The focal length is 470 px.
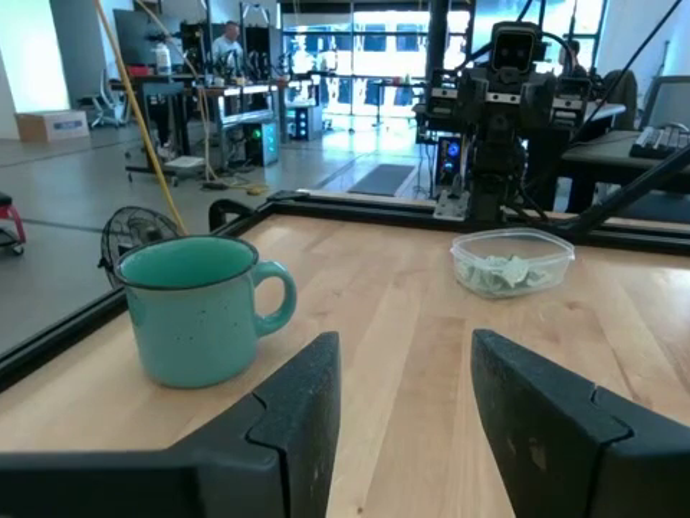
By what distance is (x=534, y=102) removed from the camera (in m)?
0.509

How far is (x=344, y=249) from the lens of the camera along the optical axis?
26.79 inches

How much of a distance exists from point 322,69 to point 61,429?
15.450ft

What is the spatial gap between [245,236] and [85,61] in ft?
18.843

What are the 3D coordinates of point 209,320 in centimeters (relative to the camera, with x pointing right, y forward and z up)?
(-10.3, 35.6, -4.6)

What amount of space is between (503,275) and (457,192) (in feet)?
1.131

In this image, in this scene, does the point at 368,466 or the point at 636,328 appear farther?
the point at 636,328

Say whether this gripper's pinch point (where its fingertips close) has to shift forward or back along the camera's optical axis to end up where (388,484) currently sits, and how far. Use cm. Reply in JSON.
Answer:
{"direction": "forward", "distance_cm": 18.5}

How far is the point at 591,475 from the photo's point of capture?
6.0 cm

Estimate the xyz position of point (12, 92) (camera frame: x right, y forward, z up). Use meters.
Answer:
(-3.409, 4.854, 1.703)

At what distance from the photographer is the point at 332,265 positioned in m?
0.623

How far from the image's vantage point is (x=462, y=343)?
450 millimetres

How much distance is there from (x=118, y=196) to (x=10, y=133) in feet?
8.397

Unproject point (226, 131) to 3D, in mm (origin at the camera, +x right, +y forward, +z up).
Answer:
(-1114, 4434, 1200)

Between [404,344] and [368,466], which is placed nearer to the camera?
[368,466]

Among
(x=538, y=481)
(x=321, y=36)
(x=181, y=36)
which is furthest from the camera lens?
(x=321, y=36)

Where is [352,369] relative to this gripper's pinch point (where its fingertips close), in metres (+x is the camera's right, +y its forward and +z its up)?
(-0.006, 0.298, -0.076)

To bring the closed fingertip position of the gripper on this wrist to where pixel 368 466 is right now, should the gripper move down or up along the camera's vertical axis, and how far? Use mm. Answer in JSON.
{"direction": "down", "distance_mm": 118}

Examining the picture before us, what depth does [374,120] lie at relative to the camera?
184.54 inches

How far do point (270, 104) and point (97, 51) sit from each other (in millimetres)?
2348

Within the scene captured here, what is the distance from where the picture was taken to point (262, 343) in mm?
445

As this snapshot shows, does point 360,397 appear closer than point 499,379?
No

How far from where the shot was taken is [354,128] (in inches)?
186.17

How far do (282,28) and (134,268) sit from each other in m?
4.731

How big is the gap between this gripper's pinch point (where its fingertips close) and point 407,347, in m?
0.341

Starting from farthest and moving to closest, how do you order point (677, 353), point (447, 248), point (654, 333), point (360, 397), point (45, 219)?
point (45, 219) > point (447, 248) > point (654, 333) > point (677, 353) > point (360, 397)

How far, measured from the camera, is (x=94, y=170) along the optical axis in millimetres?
4374
